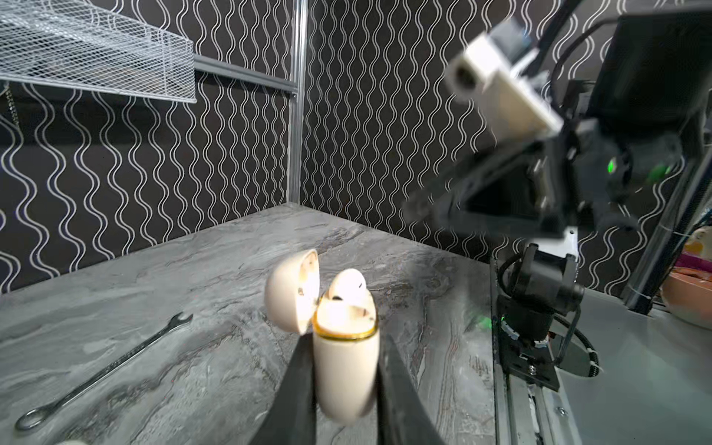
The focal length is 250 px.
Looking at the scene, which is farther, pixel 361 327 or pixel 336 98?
pixel 336 98

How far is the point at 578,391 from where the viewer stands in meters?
0.352

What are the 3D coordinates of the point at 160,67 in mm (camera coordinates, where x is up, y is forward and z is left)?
(230, 436, 332)

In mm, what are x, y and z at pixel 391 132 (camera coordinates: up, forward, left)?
(223, 781, -131)

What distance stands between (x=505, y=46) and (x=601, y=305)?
0.674 meters

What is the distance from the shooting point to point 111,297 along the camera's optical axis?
41.4 centimetres

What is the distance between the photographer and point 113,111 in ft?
1.646

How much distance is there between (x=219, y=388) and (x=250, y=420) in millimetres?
57

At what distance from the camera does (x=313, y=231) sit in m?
0.748

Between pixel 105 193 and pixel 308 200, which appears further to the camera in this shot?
pixel 308 200

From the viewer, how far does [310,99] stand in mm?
915

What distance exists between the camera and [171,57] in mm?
469

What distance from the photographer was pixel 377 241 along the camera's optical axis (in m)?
0.732

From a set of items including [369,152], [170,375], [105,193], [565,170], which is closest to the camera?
[565,170]

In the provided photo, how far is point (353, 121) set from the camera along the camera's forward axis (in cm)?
84.2

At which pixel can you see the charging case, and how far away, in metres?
[345, 377], 0.070 metres

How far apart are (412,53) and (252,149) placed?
1.831ft
